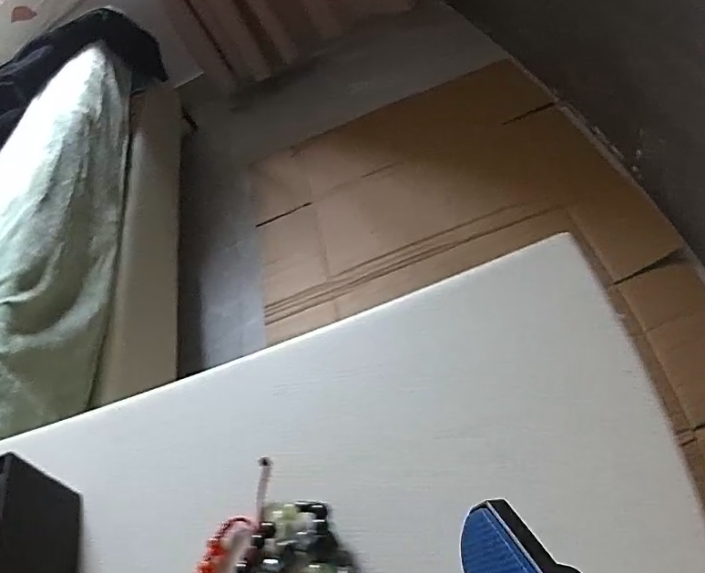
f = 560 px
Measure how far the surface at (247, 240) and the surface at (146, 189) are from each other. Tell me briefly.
I get 0.242 m.
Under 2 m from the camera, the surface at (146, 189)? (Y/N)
Y
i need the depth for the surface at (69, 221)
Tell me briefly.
About 0.670 m from the camera.
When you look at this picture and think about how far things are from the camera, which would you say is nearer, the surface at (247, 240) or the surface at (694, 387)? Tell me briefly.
Pretty sure it's the surface at (694, 387).
